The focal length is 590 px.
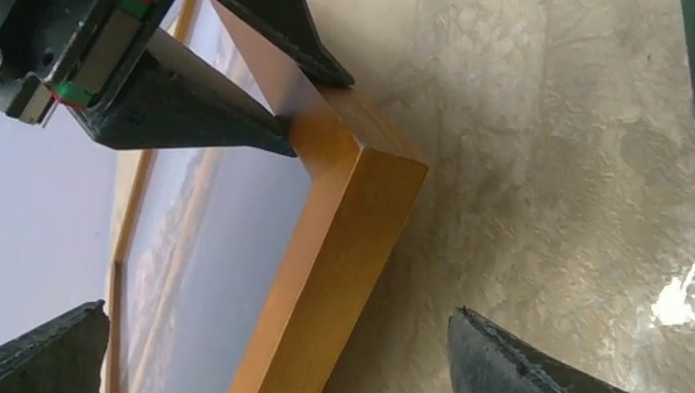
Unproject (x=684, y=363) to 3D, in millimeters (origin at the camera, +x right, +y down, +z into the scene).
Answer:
(83, 41, 147)

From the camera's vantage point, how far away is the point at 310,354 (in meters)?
0.17

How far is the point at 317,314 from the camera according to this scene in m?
0.16

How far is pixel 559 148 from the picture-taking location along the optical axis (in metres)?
0.19

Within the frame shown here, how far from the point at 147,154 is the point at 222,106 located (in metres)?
0.44

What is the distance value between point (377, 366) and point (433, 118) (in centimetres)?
10.5

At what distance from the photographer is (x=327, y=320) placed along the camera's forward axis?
0.16 metres

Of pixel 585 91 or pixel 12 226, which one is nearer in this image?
pixel 585 91

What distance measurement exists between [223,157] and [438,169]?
0.12 meters

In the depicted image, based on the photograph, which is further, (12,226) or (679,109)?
(12,226)

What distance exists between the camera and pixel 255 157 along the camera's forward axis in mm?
248

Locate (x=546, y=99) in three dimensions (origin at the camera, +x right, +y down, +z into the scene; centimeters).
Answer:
(6.4, -3.1, 19.5)

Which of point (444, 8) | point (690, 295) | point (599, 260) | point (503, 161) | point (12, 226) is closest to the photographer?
point (690, 295)

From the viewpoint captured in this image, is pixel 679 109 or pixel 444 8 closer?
pixel 679 109

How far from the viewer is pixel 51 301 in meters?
0.68

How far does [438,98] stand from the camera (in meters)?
0.24

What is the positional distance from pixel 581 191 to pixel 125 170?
24.60 inches

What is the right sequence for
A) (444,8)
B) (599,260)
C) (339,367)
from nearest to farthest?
(599,260), (444,8), (339,367)

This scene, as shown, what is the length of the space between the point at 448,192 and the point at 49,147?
0.65m

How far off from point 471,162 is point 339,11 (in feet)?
0.47

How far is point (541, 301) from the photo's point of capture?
0.601 feet

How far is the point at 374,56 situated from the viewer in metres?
0.28

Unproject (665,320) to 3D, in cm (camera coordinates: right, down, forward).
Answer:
(8.1, 3.2, 15.3)
